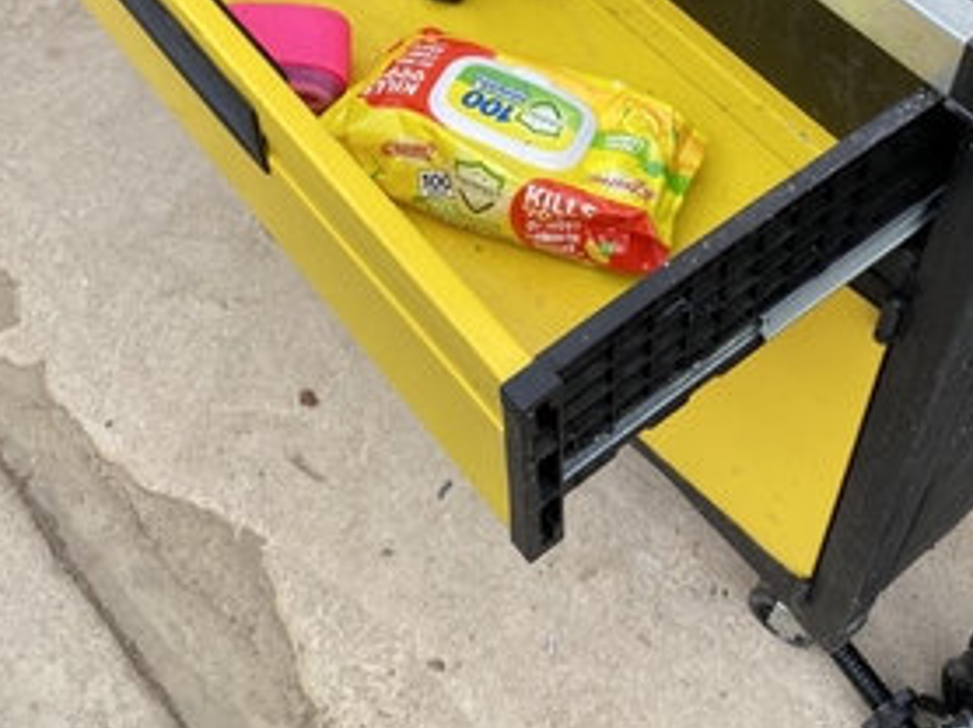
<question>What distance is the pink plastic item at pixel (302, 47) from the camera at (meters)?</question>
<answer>About 1.507 meters from the camera.</answer>
